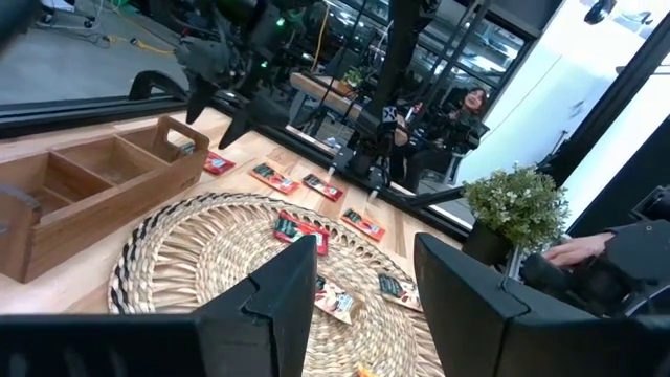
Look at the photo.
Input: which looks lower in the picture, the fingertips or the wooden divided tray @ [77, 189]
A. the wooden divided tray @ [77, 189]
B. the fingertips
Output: B
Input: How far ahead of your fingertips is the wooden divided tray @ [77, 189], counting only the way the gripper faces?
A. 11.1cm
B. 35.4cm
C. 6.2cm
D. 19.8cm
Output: D
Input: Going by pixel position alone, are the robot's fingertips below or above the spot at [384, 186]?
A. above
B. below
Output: B
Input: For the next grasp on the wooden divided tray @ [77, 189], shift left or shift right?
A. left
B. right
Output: A
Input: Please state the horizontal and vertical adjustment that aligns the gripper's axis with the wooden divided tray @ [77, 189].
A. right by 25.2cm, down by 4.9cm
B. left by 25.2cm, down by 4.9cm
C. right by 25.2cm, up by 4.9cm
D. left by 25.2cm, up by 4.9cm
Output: B
